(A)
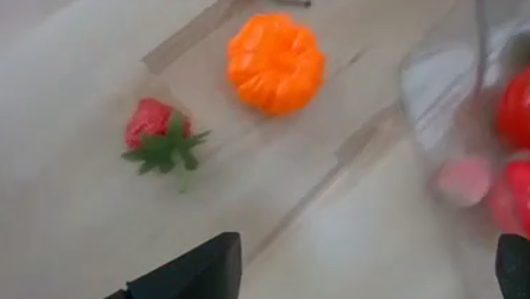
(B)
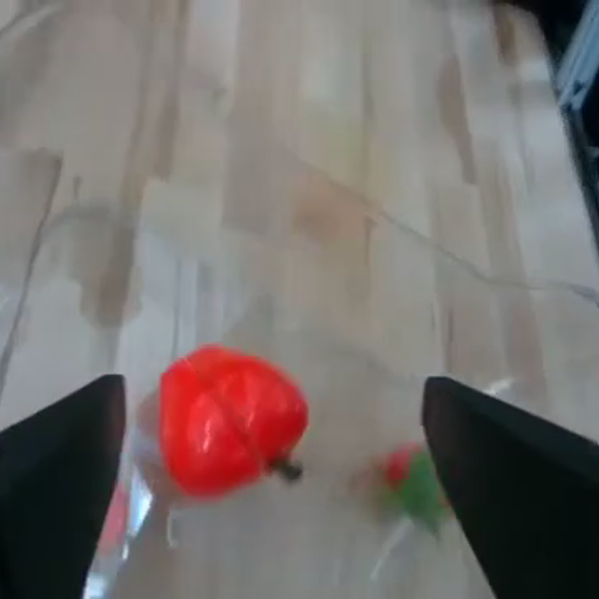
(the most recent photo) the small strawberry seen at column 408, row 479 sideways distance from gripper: 7.1 cm to the right.
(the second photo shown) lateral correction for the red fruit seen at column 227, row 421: Left.
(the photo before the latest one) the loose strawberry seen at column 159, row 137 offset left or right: 9.3 cm to the left.
